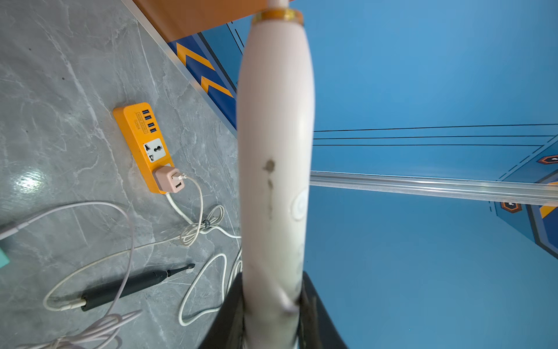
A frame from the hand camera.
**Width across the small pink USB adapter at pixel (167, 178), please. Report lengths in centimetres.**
4.8

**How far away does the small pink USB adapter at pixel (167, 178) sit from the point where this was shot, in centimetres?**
34.3

